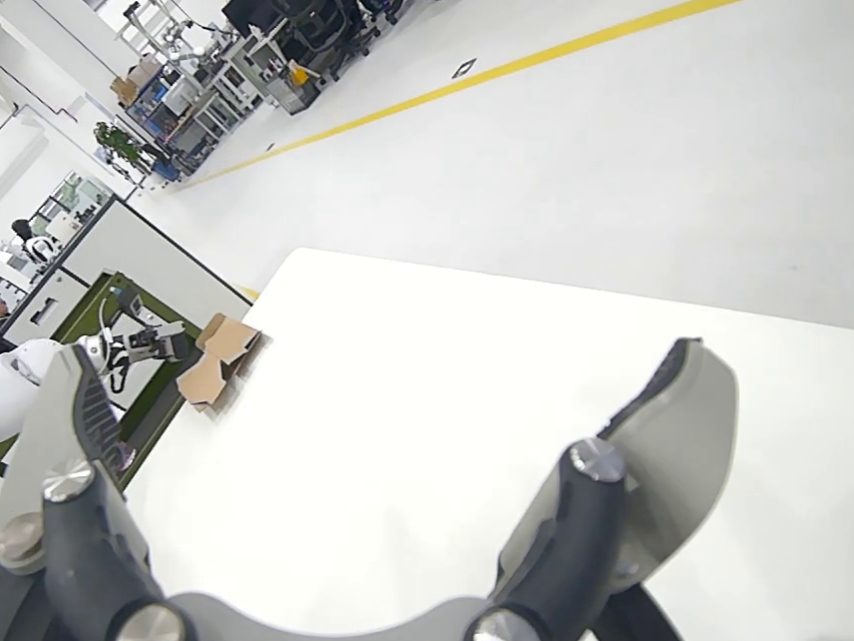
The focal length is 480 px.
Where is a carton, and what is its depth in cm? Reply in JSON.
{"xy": [219, 359], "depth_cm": 74.2}
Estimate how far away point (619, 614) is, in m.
0.08
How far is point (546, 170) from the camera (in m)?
1.57
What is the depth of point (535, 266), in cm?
133.8
